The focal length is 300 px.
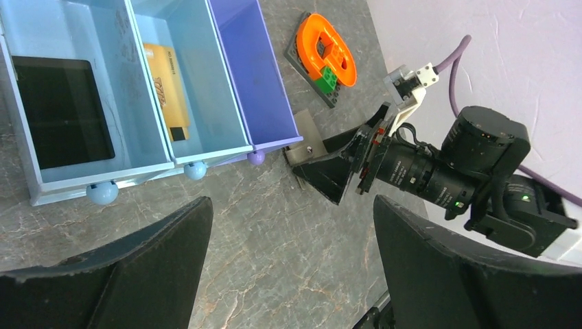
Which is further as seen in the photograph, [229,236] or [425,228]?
[229,236]

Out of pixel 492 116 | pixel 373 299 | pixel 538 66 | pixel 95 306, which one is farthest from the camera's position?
pixel 538 66

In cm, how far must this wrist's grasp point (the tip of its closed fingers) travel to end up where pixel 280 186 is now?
24.1

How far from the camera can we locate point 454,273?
7.3 centimetres

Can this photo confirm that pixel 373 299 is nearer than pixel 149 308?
No

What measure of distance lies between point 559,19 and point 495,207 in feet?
1.707

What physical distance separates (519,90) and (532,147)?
0.404 feet

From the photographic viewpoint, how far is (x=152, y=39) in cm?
29.6

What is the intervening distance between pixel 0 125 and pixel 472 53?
80.0 cm

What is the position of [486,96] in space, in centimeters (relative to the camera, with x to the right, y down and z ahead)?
(43.1, -15.5, 66.5)

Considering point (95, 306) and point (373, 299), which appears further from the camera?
point (373, 299)

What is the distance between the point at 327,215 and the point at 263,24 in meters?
0.276

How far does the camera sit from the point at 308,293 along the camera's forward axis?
385 millimetres

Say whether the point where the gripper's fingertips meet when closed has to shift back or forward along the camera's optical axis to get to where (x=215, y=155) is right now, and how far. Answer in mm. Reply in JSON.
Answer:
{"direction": "forward", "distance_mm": 87}

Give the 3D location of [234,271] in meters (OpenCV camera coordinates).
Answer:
(-0.065, 0.112, 0.313)

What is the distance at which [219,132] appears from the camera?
0.287 metres

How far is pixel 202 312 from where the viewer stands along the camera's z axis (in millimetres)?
278

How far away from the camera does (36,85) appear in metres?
0.218

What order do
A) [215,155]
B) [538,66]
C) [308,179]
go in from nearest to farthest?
[215,155]
[308,179]
[538,66]

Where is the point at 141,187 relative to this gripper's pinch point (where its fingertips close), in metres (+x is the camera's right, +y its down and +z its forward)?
(-0.135, 0.001, 0.114)

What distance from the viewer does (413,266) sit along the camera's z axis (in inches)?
3.84

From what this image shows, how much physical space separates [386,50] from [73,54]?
2.377 feet

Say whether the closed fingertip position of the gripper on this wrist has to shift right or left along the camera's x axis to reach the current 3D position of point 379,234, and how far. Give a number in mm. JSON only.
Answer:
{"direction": "right", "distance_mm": 40}

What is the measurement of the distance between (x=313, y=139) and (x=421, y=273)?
36.5 centimetres

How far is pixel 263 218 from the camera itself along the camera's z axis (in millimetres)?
357

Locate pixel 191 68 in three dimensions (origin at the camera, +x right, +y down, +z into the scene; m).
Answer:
(-0.105, -0.097, 0.298)

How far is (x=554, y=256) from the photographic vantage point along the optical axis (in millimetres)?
311
